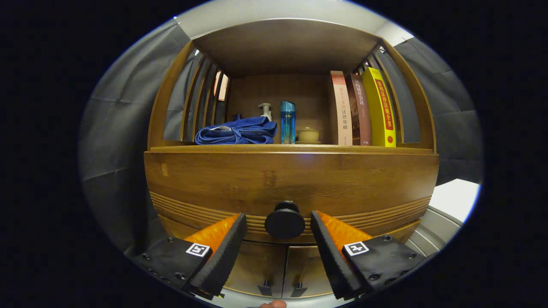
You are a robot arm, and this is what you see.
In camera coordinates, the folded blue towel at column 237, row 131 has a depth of 31.2 cm.
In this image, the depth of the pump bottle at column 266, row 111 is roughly 54.2 cm.
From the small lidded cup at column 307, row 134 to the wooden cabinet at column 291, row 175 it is 35.6 cm.
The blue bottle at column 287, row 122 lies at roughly 52.2 cm from the camera.
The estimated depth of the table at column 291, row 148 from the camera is 17.7 cm.
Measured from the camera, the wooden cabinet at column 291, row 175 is 17.7 cm away.
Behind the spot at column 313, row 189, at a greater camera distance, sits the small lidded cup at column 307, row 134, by 32.3 cm.
